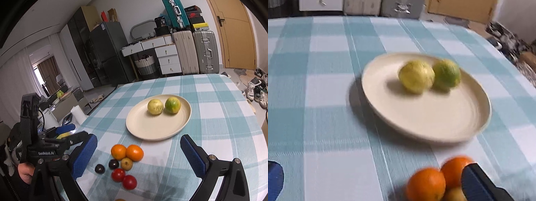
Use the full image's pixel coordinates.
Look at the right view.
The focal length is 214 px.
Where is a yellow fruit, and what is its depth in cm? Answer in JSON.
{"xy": [416, 75], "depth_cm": 34.4}
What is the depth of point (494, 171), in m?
0.270
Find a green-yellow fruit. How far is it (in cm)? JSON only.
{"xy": [447, 73], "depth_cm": 36.5}
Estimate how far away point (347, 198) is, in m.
0.226
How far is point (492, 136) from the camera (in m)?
0.326
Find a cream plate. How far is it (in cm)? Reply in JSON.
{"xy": [447, 123], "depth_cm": 33.1}
